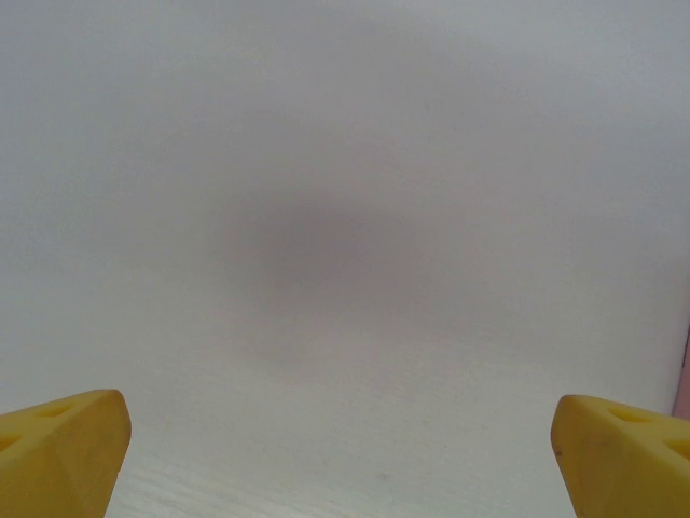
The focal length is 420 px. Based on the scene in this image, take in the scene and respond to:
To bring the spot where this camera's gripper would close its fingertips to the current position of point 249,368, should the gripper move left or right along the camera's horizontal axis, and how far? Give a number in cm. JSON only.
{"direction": "left", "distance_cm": 4.5}

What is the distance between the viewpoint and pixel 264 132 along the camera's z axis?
0.222 metres

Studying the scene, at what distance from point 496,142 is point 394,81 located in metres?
0.066

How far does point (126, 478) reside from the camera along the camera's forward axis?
0.607 ft

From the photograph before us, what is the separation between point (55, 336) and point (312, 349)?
0.120 metres

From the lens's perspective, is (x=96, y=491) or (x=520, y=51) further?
(x=520, y=51)

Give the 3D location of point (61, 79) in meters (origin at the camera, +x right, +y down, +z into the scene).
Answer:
(-0.146, -0.094, 0.218)

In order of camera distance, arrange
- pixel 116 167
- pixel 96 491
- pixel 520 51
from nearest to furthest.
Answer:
1. pixel 96 491
2. pixel 116 167
3. pixel 520 51

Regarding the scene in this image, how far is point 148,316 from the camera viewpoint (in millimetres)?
200

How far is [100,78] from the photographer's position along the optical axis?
0.722 ft

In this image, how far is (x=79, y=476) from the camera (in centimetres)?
7.7

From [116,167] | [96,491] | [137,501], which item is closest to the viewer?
[96,491]

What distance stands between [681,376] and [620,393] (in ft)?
0.119

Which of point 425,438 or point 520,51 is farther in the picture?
point 520,51

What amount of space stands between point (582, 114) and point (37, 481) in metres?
0.283

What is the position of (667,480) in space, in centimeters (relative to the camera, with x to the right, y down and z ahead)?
(5.0, 3.4, 6.4)

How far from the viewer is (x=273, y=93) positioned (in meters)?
0.227

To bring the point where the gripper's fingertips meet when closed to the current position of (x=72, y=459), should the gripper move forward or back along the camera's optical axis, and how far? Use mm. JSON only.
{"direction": "back", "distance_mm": 18}

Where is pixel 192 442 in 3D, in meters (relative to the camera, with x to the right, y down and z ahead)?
(-0.067, 0.083, 0.190)

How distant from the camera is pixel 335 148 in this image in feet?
0.736

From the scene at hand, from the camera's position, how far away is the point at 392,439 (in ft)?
0.650

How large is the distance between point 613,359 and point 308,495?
167mm

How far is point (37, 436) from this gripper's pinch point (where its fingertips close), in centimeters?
5.8

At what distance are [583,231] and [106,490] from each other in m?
0.238

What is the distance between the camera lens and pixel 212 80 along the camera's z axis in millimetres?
225

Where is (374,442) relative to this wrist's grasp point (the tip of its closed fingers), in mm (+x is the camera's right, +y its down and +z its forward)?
(14, 51, 104)
